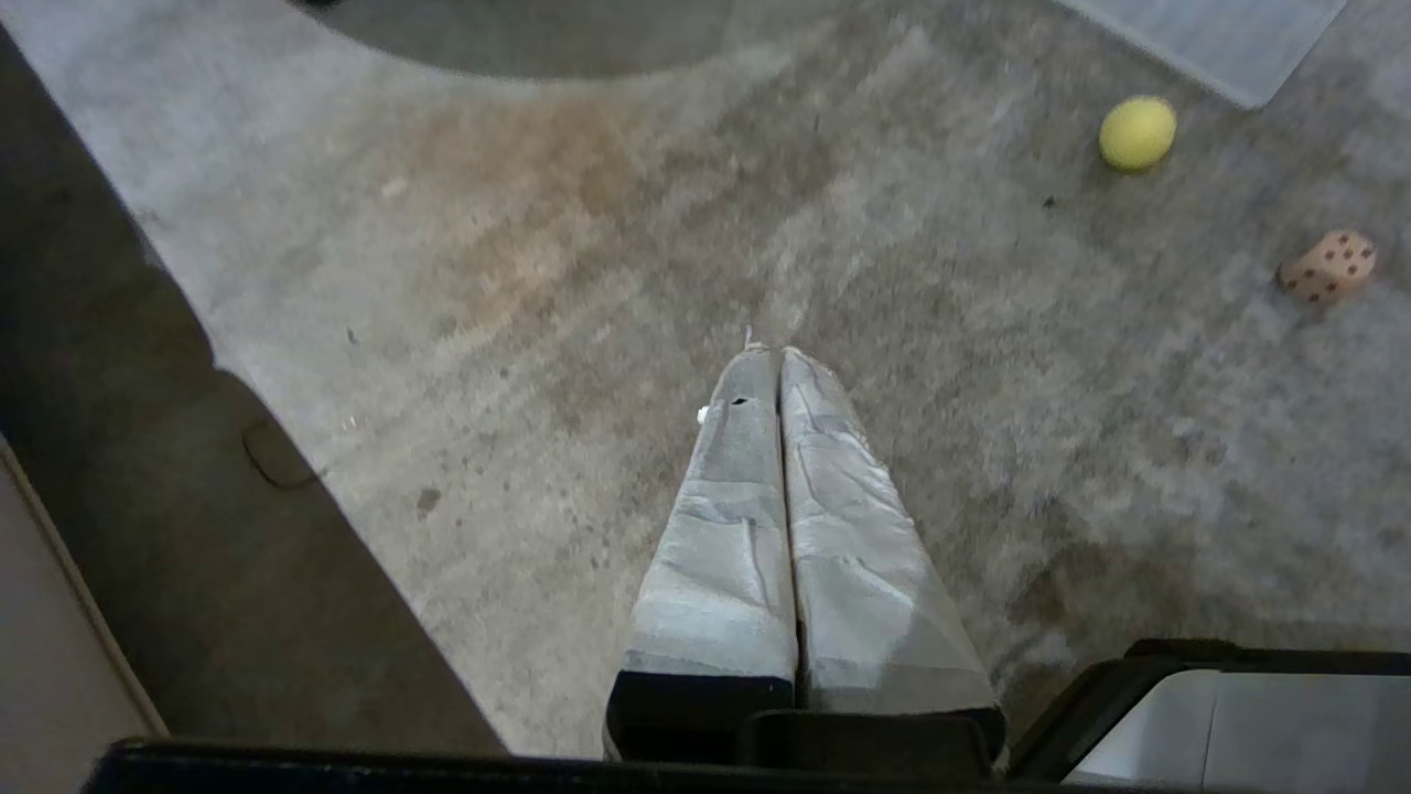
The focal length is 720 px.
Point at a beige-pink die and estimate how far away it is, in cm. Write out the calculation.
Position in the image: (1326, 266)
Opposite edges: (1314, 246), (1347, 293)
Apparent size = sqrt((1347 - 1314)^2 + (293 - 246)^2) = 57 px
Physical size ≈ 5.1 cm
Depth = focal length * physical size / apparent size = 720 * 5.1 / 57 = 64.4 cm
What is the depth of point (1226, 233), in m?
0.705
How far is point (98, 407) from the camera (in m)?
0.720
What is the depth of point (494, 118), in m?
0.785
